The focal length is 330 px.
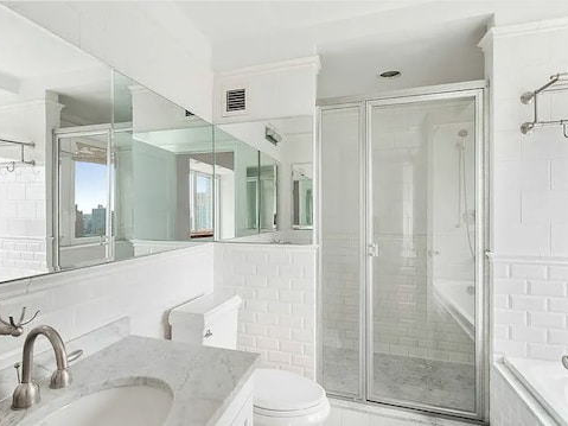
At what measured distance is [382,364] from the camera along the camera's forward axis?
2337 mm

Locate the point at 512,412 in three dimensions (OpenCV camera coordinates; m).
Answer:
(1.15, 1.00, 1.73)

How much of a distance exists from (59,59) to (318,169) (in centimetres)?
160

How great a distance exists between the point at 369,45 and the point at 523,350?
2.06m

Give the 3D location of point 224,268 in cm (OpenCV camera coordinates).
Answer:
(-43, 40, 238)

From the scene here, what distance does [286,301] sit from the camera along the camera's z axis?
90.4 inches

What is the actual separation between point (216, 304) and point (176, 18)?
1732mm

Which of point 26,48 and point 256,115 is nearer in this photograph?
point 26,48

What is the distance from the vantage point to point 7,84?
1.05 metres

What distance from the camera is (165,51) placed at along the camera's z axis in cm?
188

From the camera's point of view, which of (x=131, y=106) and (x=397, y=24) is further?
(x=397, y=24)

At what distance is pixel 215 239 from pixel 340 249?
0.91 meters

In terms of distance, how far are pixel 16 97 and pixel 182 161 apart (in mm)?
1091

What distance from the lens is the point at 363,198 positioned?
7.63ft

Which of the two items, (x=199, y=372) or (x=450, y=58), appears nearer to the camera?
(x=199, y=372)

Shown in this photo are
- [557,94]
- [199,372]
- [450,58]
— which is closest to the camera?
[199,372]

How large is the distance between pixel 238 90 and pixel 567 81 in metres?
1.89

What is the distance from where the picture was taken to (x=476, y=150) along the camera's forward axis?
2137mm

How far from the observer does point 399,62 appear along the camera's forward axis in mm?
2484

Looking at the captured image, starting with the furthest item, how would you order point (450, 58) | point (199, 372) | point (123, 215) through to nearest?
point (450, 58), point (123, 215), point (199, 372)

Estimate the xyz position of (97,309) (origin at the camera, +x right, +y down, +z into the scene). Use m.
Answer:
(-0.76, 0.39, 1.33)

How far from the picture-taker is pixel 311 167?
2323 millimetres

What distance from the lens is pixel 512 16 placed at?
189cm
